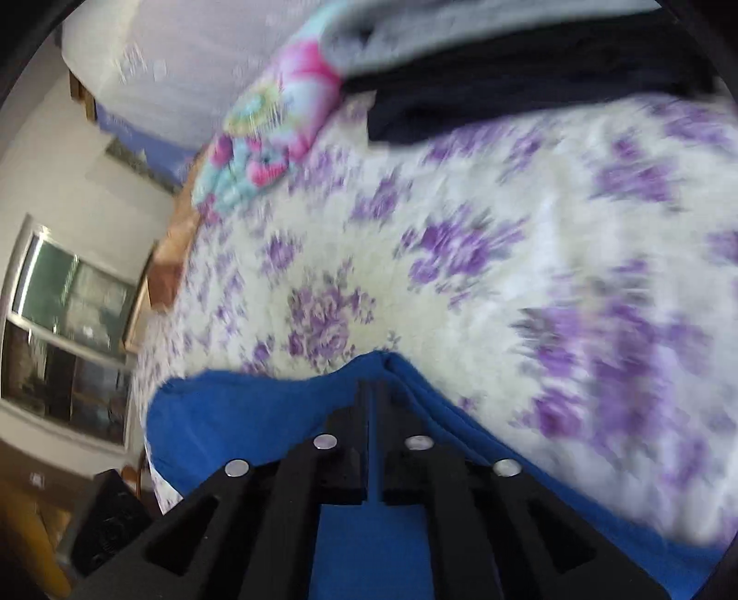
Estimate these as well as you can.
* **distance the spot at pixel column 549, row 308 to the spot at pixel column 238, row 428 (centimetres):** 19
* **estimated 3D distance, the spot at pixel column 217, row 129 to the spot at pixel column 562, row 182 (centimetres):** 107
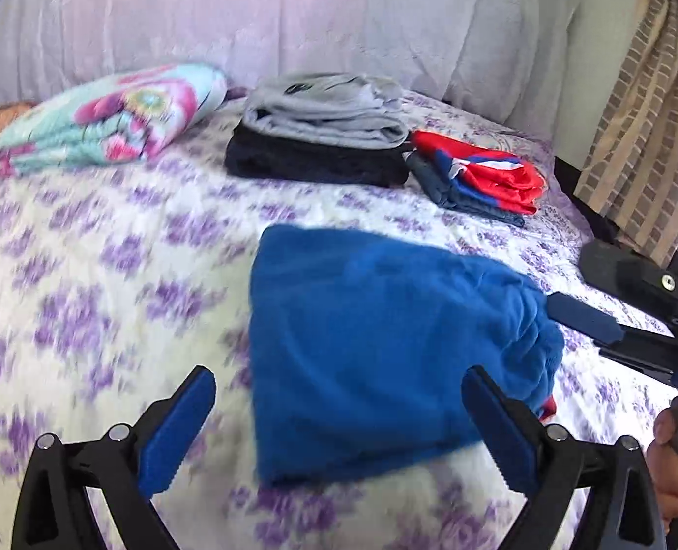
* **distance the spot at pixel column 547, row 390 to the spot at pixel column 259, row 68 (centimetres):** 84
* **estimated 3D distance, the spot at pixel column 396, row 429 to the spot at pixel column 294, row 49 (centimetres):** 81
